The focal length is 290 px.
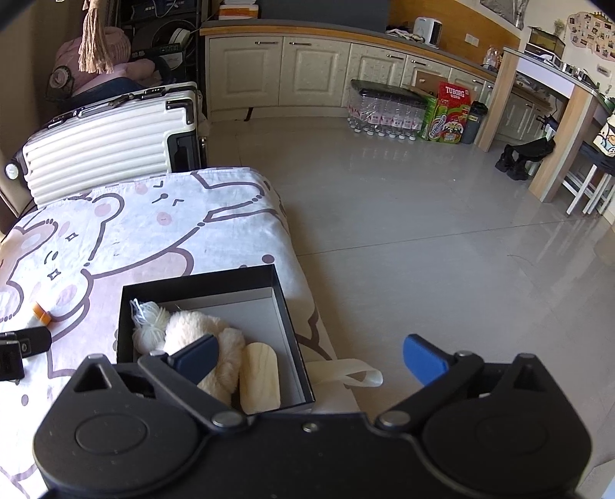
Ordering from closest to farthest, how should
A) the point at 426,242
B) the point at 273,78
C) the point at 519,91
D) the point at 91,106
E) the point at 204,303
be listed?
the point at 204,303 < the point at 91,106 < the point at 426,242 < the point at 273,78 < the point at 519,91

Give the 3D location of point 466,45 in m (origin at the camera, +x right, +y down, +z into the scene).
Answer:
(1.289, -1.864, 1.606)

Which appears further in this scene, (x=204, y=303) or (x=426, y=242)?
(x=426, y=242)

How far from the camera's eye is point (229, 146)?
1095 mm

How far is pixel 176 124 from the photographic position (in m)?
0.51

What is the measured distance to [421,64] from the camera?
1.27m

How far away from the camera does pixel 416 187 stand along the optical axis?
1023 mm

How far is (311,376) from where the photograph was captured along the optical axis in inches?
12.83

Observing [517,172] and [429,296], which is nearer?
[429,296]

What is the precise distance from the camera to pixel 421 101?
1210 mm

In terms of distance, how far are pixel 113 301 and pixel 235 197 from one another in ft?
1.02

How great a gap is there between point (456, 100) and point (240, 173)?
1.35m

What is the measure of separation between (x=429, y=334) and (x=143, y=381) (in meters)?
0.62

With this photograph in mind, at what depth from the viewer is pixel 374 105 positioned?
1.20 m

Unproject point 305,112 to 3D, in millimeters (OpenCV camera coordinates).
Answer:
(-40, -822, 1377)

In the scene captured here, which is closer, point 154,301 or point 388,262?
point 154,301

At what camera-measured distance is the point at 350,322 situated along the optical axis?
59.7cm

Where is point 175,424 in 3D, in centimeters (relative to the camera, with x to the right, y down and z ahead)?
(-3.0, 3.4, 4.9)

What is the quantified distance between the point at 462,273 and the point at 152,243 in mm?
765

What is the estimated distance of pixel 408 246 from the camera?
0.78m

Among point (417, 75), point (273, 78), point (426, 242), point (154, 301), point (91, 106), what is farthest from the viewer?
point (417, 75)

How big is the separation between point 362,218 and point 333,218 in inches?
3.64

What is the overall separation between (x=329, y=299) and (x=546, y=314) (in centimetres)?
69.6
